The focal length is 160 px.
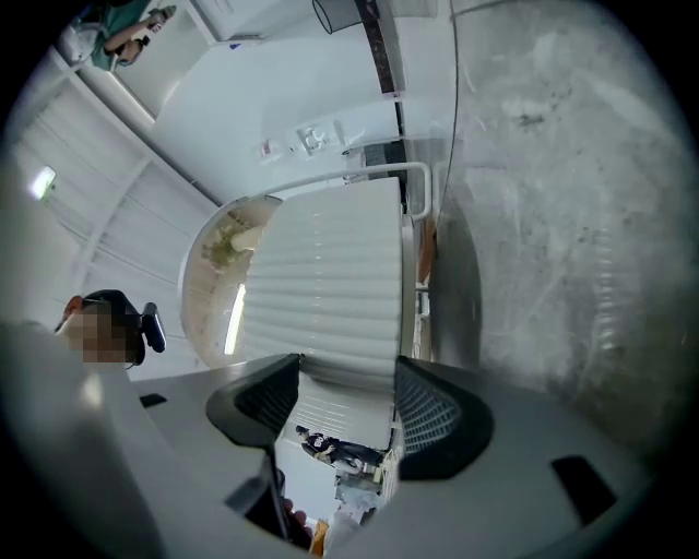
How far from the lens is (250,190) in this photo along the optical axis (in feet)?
6.418

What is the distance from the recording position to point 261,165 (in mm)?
1565

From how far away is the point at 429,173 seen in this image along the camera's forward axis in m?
0.290

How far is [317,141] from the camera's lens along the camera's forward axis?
104.7cm

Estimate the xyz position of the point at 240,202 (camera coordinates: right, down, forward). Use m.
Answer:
(-0.286, -0.198, 0.370)

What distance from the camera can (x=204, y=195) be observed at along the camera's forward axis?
6.474ft

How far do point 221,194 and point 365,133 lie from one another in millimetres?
2400

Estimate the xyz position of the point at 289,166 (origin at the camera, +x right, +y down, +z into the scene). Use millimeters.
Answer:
(-643, -1206, 1545)

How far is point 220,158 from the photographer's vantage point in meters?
1.453

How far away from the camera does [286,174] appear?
1.663 metres

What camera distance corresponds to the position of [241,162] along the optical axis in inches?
59.76

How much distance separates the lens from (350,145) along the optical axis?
1056 mm

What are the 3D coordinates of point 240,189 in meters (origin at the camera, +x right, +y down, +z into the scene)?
(-1.536, -1.248, 1.938)

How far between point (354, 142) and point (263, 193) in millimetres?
1046
